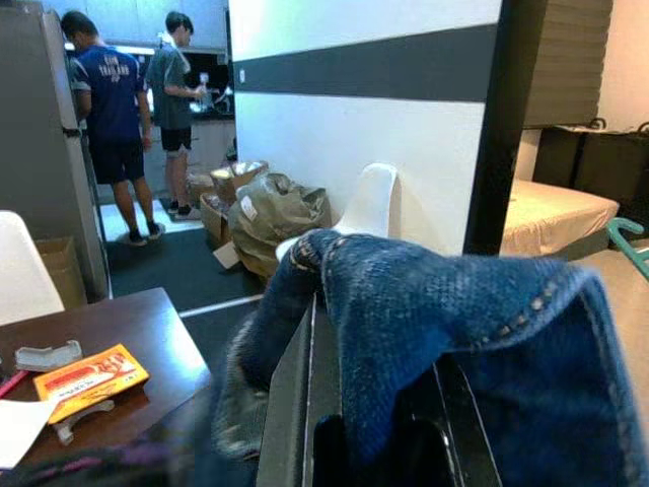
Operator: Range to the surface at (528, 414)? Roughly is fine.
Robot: ~9 cm
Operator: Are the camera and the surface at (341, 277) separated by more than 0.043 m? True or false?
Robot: true
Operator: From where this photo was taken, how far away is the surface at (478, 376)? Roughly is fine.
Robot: ~9 cm
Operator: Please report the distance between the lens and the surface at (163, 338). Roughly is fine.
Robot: ~67 cm
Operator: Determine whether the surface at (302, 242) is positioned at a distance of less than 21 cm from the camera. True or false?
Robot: true
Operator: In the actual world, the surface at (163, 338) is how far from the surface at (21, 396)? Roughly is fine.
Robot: ~19 cm
